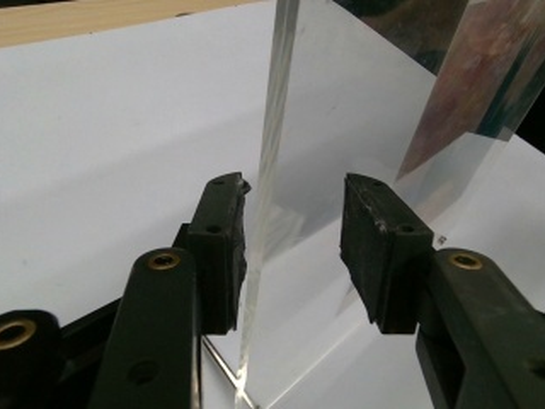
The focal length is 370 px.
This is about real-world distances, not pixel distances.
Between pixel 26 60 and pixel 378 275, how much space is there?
39.7cm

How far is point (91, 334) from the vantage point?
0.068m

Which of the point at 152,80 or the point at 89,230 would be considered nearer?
the point at 89,230

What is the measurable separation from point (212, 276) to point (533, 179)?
0.505 metres

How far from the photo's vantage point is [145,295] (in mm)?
65

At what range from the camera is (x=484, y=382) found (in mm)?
52

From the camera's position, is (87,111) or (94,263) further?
(87,111)

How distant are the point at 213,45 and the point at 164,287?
0.431 m

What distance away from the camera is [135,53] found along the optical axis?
39.4cm

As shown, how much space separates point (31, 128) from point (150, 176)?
0.106 metres

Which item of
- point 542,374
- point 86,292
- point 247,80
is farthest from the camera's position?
point 247,80

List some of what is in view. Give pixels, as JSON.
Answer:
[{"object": "panel", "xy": [334, 128]}]

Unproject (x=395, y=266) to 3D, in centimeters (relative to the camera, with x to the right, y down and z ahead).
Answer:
(2.6, 1.3, 7.7)

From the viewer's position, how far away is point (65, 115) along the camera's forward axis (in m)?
0.319

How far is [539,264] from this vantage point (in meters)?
0.366

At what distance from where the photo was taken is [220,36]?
0.458 m

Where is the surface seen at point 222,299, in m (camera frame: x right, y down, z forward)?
(-0.011, 0.021, 0.083)

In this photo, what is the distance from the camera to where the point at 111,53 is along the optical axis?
38.3cm
